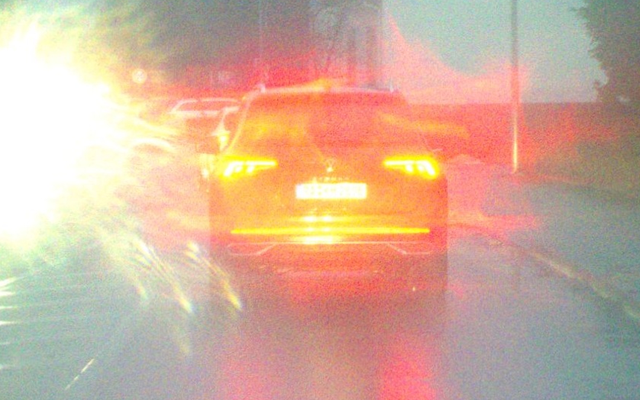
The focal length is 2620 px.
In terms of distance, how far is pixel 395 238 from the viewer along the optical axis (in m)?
18.8

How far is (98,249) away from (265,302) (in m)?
1.24

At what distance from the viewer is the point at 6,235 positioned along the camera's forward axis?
12.0 metres

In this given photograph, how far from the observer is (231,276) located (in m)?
18.8

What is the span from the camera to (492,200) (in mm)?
18806

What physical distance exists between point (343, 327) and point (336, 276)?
36 centimetres

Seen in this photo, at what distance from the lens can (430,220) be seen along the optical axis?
61.7 feet

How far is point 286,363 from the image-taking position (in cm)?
1867

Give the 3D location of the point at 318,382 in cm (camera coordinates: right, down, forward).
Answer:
(-1, 129, 1878)

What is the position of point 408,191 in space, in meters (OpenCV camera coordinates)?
(0.64, -0.06, 18.75)

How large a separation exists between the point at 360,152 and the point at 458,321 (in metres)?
1.40

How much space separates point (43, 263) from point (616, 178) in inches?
1044

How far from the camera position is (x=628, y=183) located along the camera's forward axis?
37545mm

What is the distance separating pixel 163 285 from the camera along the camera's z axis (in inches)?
738

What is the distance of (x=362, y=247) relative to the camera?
61.5ft

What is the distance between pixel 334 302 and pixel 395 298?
449 millimetres

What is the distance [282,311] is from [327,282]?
1.24 feet

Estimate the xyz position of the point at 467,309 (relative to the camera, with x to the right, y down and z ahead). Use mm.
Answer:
(1055, 779, 18772)
